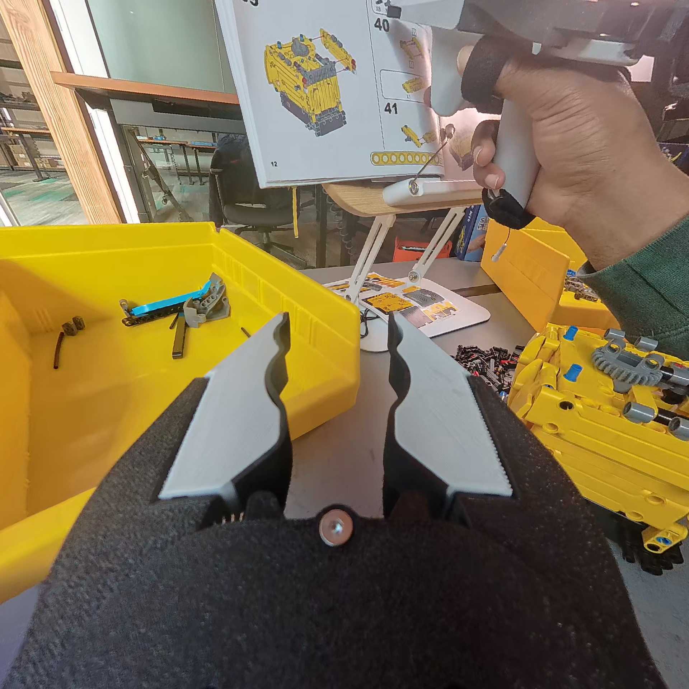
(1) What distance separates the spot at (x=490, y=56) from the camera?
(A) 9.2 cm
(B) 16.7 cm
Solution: B
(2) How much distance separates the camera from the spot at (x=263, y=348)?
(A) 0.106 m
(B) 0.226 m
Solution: A
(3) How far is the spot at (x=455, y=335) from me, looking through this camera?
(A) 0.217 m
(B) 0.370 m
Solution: B
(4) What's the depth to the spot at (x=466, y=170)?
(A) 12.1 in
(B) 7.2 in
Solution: A
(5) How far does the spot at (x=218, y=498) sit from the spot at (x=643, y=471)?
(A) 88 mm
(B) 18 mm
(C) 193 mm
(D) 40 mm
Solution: C
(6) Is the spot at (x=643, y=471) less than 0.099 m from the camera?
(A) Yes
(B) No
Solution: B
